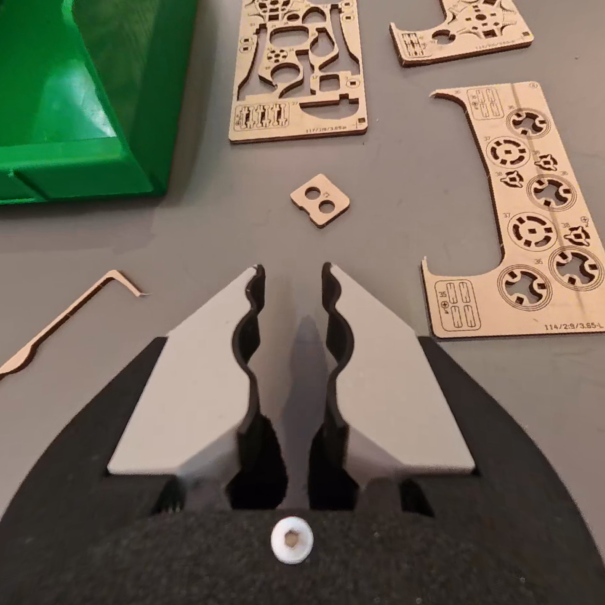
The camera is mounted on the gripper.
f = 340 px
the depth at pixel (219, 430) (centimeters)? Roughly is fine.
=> Its depth is about 7 cm.
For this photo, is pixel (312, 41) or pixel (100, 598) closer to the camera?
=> Closer: pixel (100, 598)
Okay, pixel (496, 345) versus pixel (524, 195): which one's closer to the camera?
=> I'd say pixel (496, 345).
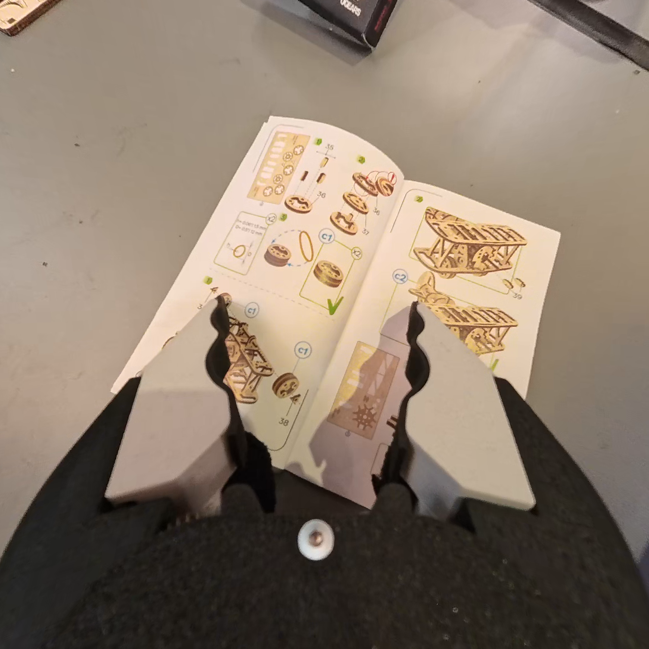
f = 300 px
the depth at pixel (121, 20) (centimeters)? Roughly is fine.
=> Its depth is about 20 cm.
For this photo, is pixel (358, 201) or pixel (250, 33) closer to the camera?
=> Closer: pixel (358, 201)
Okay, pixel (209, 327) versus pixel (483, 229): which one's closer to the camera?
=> I'd say pixel (209, 327).
